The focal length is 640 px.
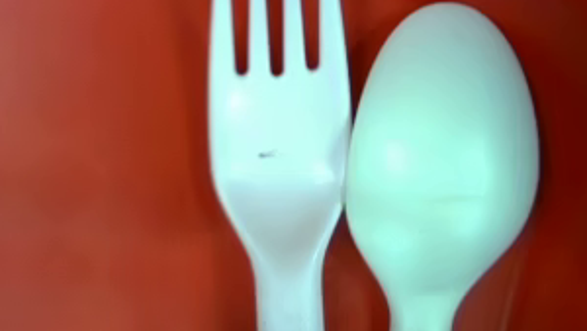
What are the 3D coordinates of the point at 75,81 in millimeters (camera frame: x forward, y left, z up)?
(114, 40, 15)

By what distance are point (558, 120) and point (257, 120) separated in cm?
5.4

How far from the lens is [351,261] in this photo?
0.126 m

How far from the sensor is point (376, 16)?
11.6cm

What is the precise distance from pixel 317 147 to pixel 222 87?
1.9 cm

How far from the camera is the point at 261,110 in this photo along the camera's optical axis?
0.109m

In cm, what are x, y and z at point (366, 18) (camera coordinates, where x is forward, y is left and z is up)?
(11.5, -1.2, 2.6)

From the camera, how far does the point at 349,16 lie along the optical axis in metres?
0.115

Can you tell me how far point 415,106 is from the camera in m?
0.108

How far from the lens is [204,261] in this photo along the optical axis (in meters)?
0.124

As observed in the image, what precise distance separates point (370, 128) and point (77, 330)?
72mm

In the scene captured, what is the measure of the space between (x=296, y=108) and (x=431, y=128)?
0.022 metres

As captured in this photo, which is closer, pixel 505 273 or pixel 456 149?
pixel 456 149

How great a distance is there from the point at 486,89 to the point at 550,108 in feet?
0.054

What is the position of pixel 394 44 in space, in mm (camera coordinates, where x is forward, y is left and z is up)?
(113, -17, 21)

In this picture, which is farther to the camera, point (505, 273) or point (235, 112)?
point (505, 273)

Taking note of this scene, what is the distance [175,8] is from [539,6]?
61mm

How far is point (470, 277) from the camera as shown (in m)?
0.117

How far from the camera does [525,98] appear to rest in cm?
11.4

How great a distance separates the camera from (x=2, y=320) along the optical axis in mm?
124
